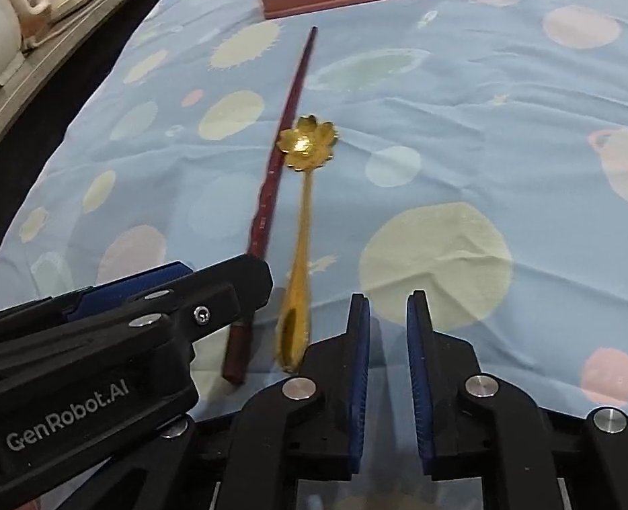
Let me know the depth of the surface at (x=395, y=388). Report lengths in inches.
The camera is 4.8 in from the surface at (x=395, y=388).

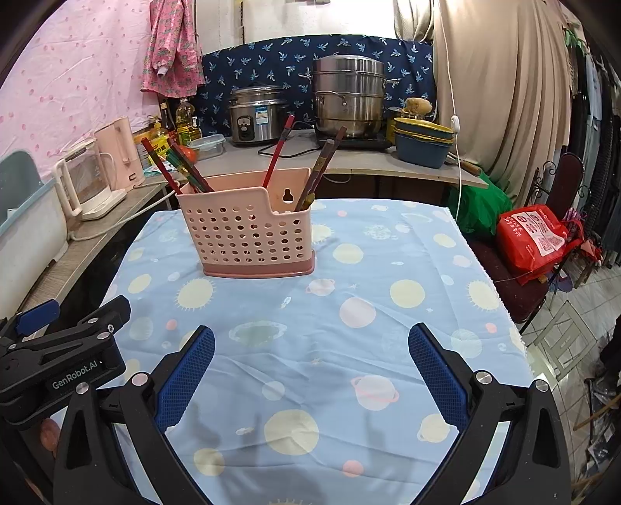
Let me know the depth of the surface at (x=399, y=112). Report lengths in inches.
The camera is 32.5 in from the surface at (x=399, y=112).

